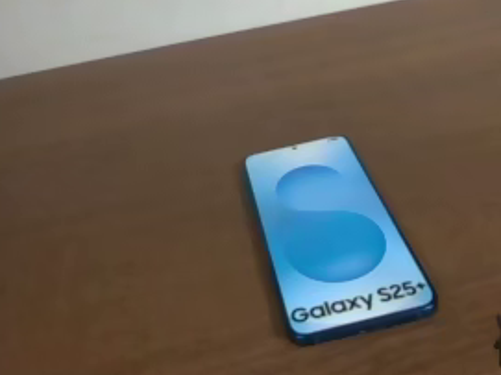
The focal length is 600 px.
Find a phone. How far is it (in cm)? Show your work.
Position in the image: (352, 278)
Opposite edges: (268, 254), (393, 221)
Size in the image = √((393 - 268)² + (254 - 221)²) = 129 px
True size ≈ 7.4 cm
Distance from the camera = focal length × true size / size in the image = 600 × 7.4 / 129 = 34.4 cm
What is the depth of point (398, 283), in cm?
30.7
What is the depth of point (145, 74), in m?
0.578
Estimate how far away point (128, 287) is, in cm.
34.2
